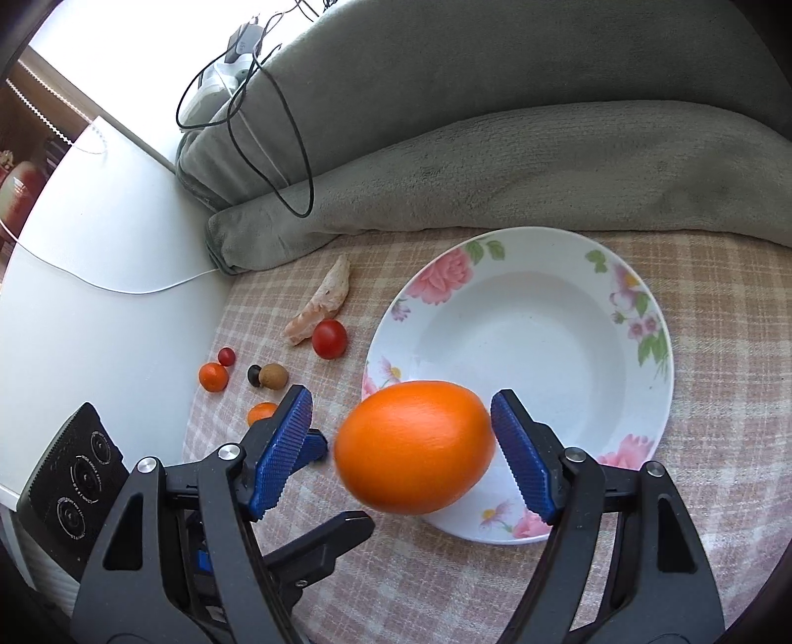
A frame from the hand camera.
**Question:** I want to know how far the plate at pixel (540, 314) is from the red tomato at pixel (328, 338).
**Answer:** 0.163m

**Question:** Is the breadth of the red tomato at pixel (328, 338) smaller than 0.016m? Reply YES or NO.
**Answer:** NO

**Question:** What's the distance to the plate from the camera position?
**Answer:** 0.176m

